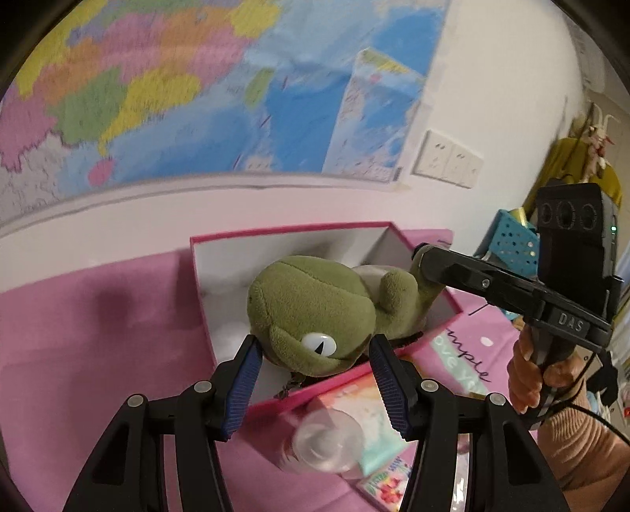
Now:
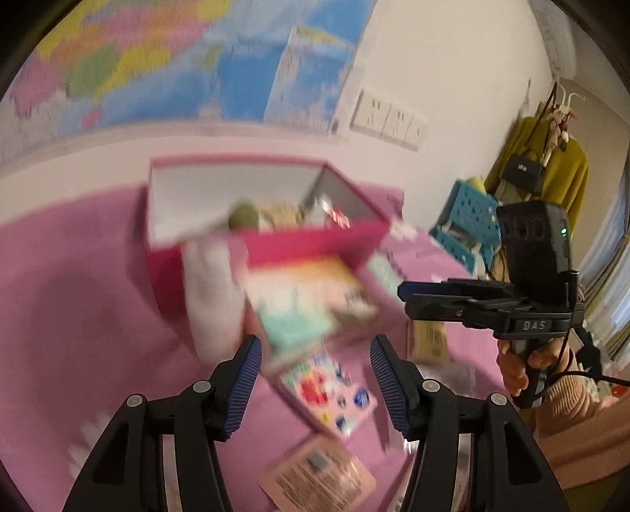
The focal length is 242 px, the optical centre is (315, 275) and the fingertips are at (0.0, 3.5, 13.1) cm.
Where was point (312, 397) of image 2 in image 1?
[390, 498]
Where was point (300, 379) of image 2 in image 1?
[380, 485]
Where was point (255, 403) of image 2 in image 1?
[337, 502]
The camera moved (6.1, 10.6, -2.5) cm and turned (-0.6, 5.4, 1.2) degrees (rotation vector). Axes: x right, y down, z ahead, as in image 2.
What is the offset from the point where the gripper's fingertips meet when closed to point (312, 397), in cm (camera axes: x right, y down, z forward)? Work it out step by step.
Same point in image 1: (390, 498)
Lens distortion: too large to triangulate
Depth by eye ≈ 17.7 cm
Right of the camera ≈ -0.2 cm
Down from the camera ≈ 9.8 cm
Offset = (right, down, depth) - fingertips = (-0.2, 9.8, 17.7) - (0.0, 3.5, 13.1) = (-0.2, 6.3, 4.6) cm
Is that point where the fingertips would close? no
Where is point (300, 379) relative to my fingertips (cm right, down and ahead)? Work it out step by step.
Same point in image 1: (380, 485)
Lens distortion: too large to triangulate
Depth by eye ≈ 18.7 cm
Right of the camera ≈ -1.2 cm
Down from the camera ≈ 8.5 cm
Offset = (right, down, depth) - fingertips = (-1.2, 8.5, 18.7) - (0.0, 3.5, 13.1) = (-1.2, 5.0, 5.6) cm
Is that point where the fingertips would close? no
